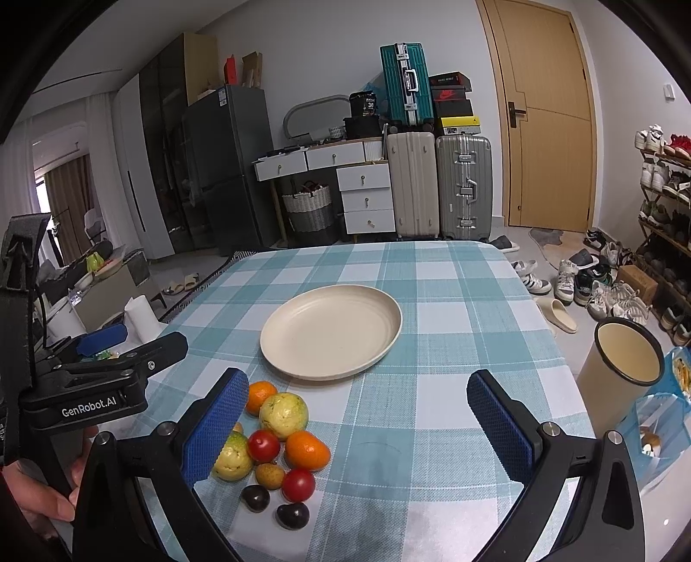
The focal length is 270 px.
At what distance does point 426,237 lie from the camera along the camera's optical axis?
63.88 inches

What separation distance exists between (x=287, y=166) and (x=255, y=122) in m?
0.580

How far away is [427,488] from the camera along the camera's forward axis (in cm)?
17.0

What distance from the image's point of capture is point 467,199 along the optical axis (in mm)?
1392

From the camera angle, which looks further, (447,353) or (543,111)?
(543,111)

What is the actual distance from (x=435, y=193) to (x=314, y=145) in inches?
33.73

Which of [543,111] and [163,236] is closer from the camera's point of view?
[543,111]

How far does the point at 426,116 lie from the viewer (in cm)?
130.8

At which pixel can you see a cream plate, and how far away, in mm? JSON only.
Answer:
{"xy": [330, 332], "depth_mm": 357}

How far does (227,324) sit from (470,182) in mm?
1455

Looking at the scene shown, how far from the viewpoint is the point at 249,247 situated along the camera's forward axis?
195.7 cm

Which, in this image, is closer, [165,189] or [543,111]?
[543,111]

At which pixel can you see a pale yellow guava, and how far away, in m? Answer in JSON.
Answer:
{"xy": [283, 415], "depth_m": 0.221}

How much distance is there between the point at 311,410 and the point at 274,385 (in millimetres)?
50

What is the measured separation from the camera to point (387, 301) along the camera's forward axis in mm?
371

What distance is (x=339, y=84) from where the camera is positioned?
152.1cm

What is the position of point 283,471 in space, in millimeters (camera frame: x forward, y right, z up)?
(182, -63, -144)

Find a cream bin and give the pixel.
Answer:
[622, 367]

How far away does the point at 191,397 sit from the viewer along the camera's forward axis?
280mm

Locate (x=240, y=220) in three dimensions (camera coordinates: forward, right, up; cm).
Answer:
(184.4, -91.0, 60.5)
